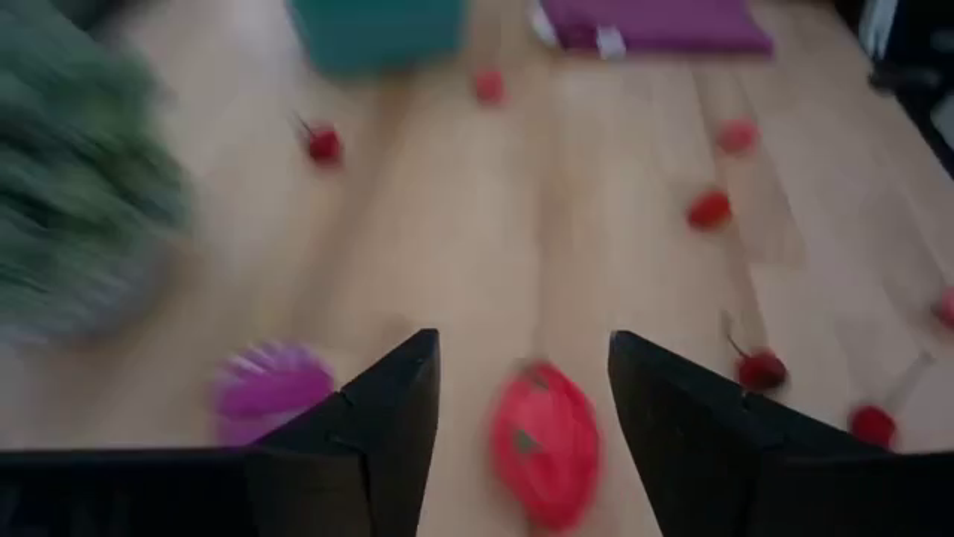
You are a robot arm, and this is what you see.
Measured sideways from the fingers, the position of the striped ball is 96mm left.
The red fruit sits 102mm from the gripper's fingertips.
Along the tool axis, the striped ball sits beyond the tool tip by 70mm.
